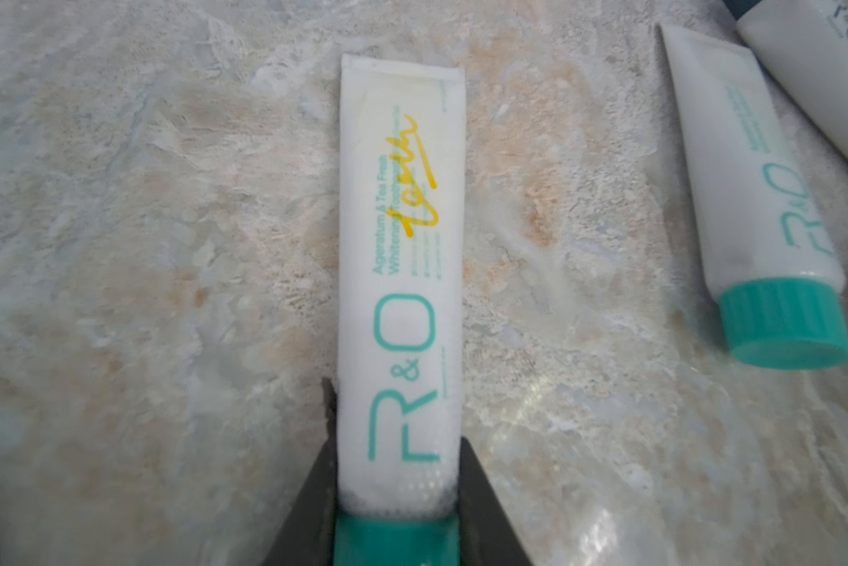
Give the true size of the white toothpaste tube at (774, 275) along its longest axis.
~153 millimeters.
